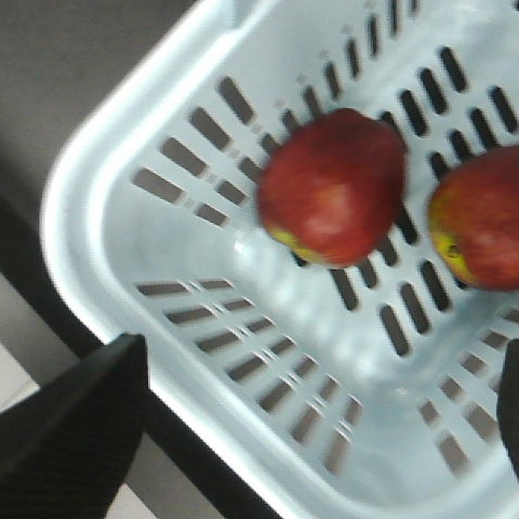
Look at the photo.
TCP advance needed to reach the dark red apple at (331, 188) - 149 mm.
